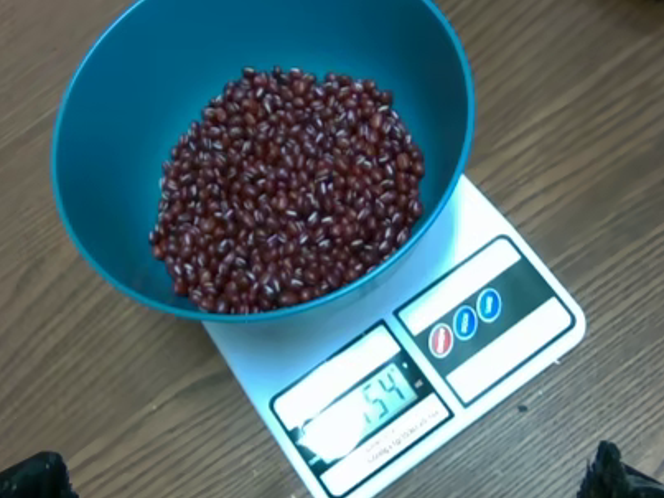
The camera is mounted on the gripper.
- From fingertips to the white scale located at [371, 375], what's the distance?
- Around 158 mm.
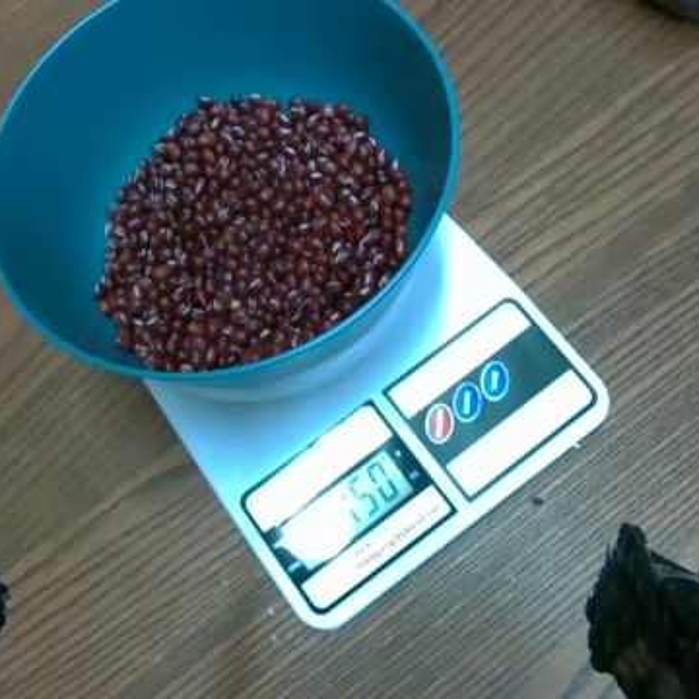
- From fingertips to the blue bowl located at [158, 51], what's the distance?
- Around 237 mm.
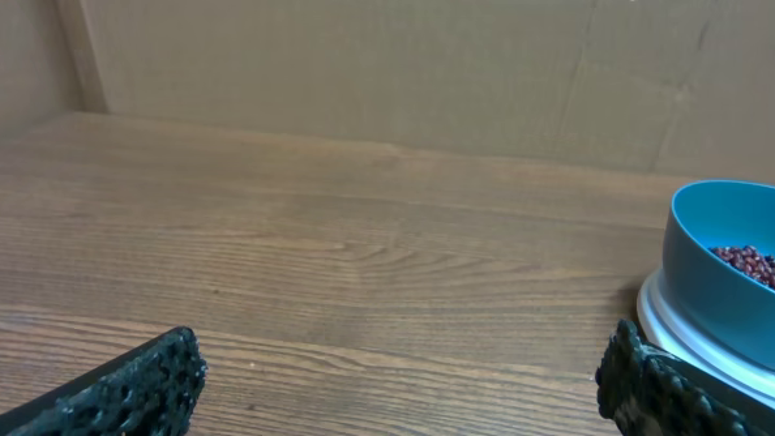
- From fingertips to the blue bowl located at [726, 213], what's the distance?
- Around 367 mm.
